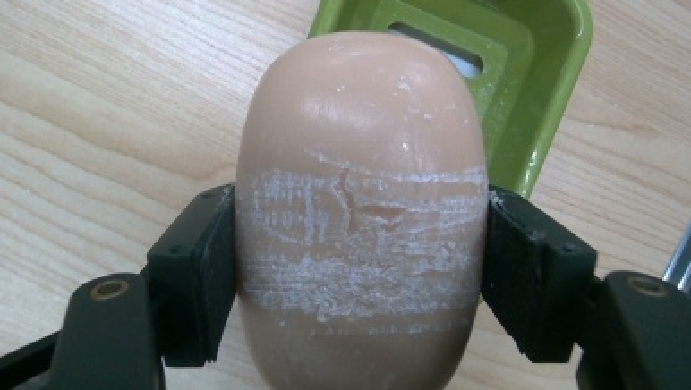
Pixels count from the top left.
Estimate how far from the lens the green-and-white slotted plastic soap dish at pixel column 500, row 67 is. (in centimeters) Looks like 15.5 centimeters.
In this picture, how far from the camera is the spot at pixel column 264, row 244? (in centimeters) I'd estimate 6.9 centimeters.
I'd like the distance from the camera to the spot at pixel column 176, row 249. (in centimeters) Close to 6.4 centimeters.
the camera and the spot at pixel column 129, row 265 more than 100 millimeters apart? Yes
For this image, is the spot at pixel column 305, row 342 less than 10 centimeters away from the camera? Yes
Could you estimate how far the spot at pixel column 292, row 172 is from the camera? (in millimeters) 65 millimeters.
